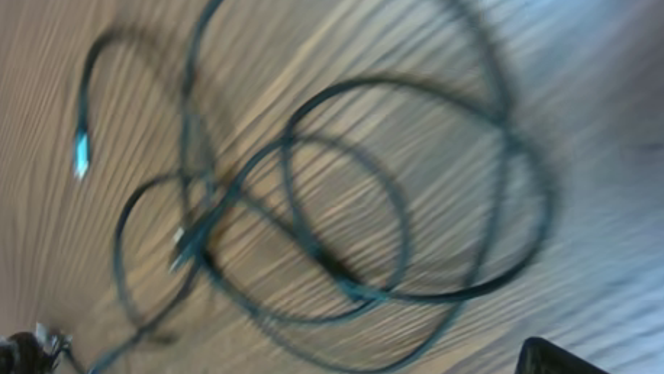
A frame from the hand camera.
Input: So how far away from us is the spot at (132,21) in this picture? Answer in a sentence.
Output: Judging by eye, the spot at (132,21) is 0.266 m from the camera.
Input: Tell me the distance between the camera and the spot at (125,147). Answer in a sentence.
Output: Seen from the camera, the spot at (125,147) lies at a depth of 0.308 m.
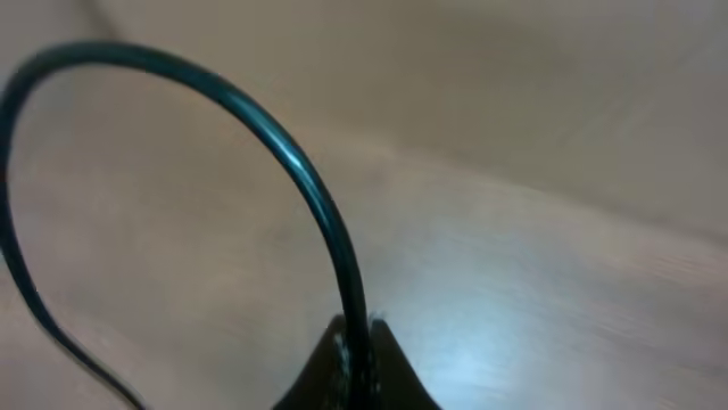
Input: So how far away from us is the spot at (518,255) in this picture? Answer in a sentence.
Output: Judging by eye, the spot at (518,255) is 0.471 m from the camera.
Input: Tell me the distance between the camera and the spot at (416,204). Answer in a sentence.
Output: Seen from the camera, the spot at (416,204) lies at a depth of 0.500 m.
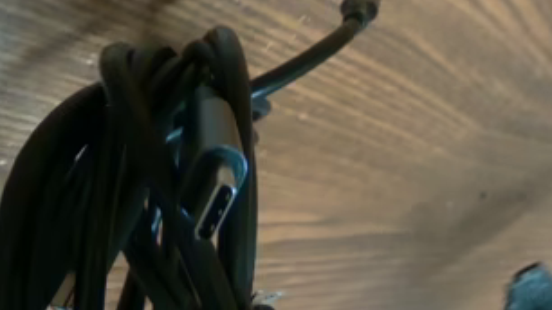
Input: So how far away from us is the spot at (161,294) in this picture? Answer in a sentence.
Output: Judging by eye, the spot at (161,294) is 0.105 m from the camera.
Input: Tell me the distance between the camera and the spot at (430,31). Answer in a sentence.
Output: Seen from the camera, the spot at (430,31) lies at a depth of 0.238 m.
